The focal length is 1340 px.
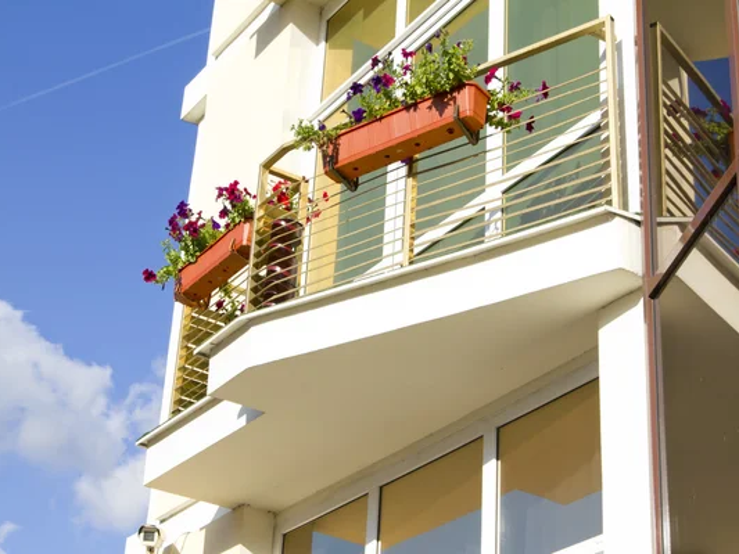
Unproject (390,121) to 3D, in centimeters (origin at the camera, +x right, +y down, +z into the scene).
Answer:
(12, -93, 805)

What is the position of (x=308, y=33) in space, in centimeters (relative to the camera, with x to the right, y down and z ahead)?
(-54, -216, 1189)

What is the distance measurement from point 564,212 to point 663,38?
1035 mm

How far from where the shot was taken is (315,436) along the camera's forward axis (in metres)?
8.84

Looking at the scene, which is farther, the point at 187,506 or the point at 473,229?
the point at 187,506

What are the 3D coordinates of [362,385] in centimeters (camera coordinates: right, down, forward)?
(-4, 65, 808)

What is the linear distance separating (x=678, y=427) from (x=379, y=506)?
10.7ft

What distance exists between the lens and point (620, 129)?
738cm

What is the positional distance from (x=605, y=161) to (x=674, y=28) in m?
0.83

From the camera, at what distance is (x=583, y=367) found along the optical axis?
24.1ft

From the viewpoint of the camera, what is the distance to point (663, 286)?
21.2 feet

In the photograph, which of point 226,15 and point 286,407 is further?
point 226,15

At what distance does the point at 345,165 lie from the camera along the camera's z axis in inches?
324

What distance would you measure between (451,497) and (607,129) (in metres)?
2.45

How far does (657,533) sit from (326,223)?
16.1 feet

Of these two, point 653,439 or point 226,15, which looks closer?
point 653,439

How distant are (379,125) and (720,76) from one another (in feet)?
8.84

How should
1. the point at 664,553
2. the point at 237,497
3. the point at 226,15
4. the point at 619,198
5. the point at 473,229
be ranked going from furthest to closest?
the point at 226,15, the point at 237,497, the point at 473,229, the point at 619,198, the point at 664,553

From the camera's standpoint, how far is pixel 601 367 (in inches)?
266

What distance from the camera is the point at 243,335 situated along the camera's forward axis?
322 inches

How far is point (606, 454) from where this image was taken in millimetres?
6515

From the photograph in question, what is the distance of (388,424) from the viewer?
8533 mm

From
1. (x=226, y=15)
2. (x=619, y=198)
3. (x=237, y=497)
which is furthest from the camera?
(x=226, y=15)
